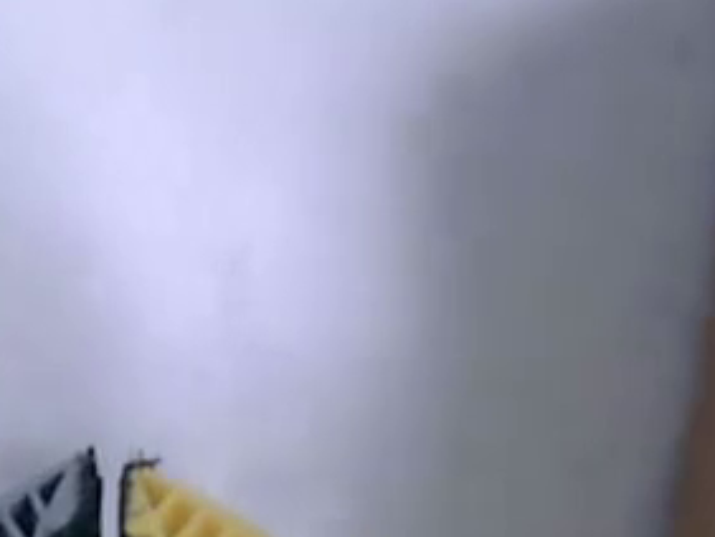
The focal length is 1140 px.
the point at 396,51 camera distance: 136 mm
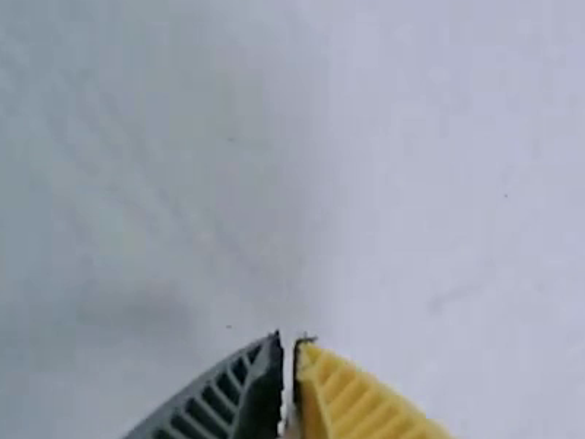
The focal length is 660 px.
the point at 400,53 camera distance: 159 mm
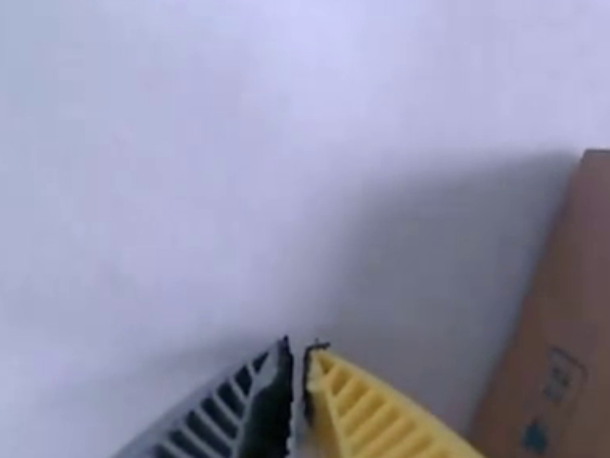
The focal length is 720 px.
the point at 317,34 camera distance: 129 mm
